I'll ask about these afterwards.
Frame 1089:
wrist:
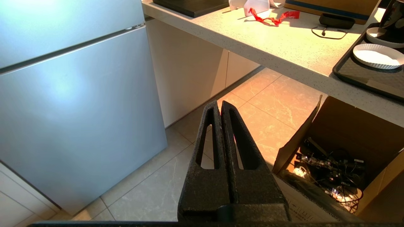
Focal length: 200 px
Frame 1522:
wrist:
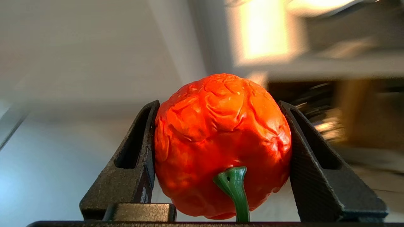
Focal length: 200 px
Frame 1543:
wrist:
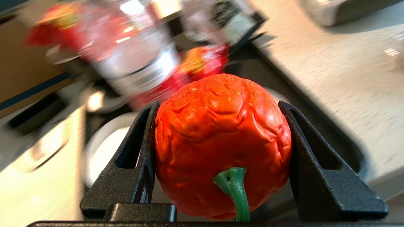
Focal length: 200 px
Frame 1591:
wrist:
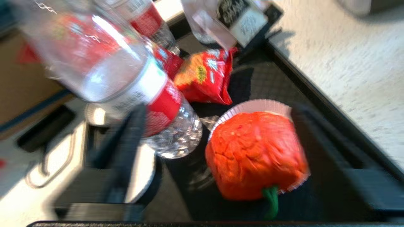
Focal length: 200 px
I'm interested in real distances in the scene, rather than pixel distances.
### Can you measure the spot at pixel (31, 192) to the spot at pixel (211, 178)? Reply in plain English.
Taking depth into account, the spot at pixel (31, 192) and the spot at pixel (211, 178) are 30.9 centimeters apart.

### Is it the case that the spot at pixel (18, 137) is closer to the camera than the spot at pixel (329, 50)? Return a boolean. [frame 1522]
false

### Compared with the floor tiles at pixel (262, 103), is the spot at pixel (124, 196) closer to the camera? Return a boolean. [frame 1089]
true

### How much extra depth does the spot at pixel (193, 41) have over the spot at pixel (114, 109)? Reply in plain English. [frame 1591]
The extra depth of the spot at pixel (193, 41) over the spot at pixel (114, 109) is 23.4 centimeters.

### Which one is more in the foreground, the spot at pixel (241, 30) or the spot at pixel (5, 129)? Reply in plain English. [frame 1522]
When the spot at pixel (241, 30) and the spot at pixel (5, 129) are compared by distance to the camera, the closer is the spot at pixel (241, 30).

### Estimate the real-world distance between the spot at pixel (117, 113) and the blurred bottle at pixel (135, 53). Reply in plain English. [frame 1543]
The vector from the spot at pixel (117, 113) to the blurred bottle at pixel (135, 53) has a length of 20.2 centimeters.

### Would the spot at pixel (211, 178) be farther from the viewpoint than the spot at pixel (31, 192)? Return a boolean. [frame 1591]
false

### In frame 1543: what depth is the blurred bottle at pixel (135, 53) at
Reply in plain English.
By my estimate, the blurred bottle at pixel (135, 53) is 18.5 centimeters from the camera.

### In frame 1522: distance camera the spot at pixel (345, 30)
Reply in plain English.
The spot at pixel (345, 30) appears at a camera distance of 34.1 centimeters.

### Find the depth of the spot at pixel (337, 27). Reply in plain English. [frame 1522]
The spot at pixel (337, 27) is at a depth of 34.9 centimeters.

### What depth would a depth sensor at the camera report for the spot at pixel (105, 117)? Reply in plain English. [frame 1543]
Relative to the camera, the spot at pixel (105, 117) sits at a depth of 35.7 centimeters.

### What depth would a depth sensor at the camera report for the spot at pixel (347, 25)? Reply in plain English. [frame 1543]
From where the picture was taken, the spot at pixel (347, 25) is about 33.9 centimeters away.

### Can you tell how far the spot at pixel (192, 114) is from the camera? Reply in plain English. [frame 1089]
The range from the camera to the spot at pixel (192, 114) is 152.0 centimeters.

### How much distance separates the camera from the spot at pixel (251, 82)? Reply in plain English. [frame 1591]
Along the camera's viewing axis, the spot at pixel (251, 82) is 28.4 centimeters out.

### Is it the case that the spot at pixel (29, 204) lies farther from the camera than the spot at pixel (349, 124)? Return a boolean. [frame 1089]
false

